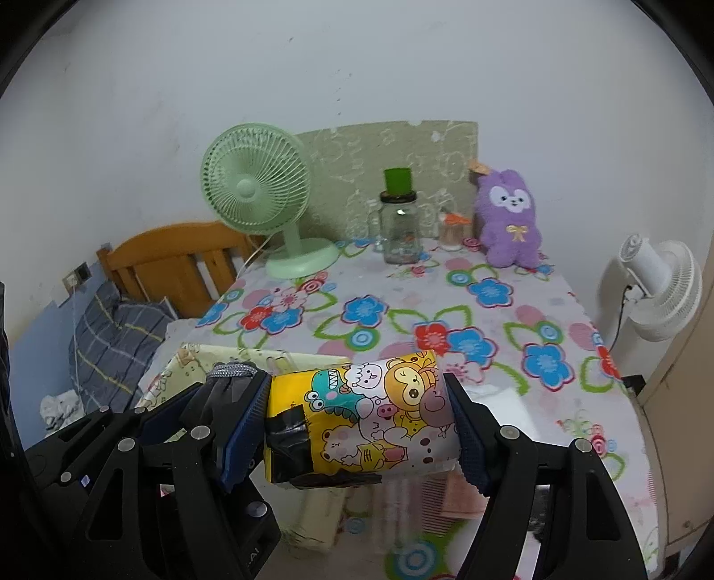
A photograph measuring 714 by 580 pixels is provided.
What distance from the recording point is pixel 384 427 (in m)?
0.10

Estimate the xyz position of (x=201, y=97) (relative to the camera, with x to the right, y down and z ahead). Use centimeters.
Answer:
(-41.4, -56.0, 49.3)

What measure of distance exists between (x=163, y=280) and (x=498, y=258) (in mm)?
1091

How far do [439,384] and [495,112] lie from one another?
2.043 feet

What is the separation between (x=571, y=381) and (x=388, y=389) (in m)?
0.31

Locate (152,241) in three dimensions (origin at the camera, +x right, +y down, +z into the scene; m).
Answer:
(-0.719, -0.230, 0.767)

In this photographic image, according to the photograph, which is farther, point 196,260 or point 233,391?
point 196,260

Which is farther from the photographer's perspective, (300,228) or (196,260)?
(196,260)

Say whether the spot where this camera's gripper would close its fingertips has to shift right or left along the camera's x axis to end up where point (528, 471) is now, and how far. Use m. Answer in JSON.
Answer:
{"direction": "right", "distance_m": 0.046}

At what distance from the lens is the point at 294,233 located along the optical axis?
57.9cm

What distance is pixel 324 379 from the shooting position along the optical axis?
11.2cm

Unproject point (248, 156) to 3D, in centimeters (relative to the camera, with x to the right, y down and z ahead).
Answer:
(-17.5, -24.6, 38.1)

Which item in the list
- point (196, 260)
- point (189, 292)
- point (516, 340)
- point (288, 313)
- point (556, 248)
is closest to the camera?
point (516, 340)

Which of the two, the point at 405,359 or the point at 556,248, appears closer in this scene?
the point at 405,359

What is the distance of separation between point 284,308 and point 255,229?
0.16 meters

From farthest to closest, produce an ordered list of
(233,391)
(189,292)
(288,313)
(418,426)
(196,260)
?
(189,292), (196,260), (288,313), (233,391), (418,426)

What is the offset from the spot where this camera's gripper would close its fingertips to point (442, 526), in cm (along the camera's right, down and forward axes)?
(7.6, 15.6, 4.4)

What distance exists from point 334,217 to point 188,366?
1.686 ft

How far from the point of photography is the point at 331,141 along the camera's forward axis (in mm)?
550

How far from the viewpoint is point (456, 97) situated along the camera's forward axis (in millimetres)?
434

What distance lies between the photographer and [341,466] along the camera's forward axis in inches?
3.37

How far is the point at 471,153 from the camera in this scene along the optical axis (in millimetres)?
505

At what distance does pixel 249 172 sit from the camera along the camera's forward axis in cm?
39.4

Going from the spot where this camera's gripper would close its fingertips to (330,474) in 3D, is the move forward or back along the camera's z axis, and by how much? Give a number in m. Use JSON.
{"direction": "back", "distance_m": 0.044}

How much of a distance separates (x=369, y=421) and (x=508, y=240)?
0.50 meters

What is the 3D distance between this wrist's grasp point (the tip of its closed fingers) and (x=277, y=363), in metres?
0.14

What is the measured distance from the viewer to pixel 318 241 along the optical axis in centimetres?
65.1
